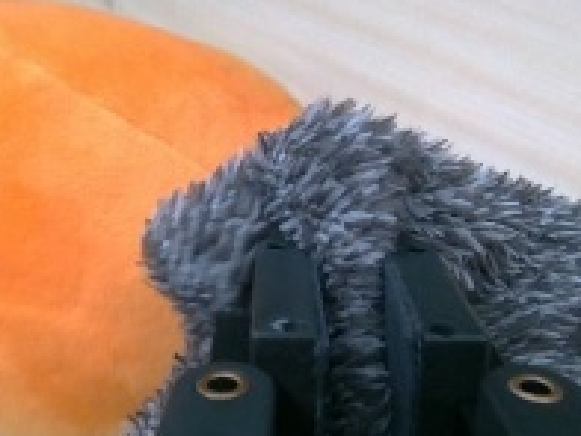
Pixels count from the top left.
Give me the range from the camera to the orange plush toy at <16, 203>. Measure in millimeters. 141 millimeters
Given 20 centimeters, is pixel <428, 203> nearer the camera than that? yes
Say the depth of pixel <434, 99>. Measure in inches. 11.0 inches
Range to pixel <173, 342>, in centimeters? 12.3 centimeters
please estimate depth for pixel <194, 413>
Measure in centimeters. 6.4 centimeters
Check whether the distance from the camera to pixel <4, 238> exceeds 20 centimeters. no
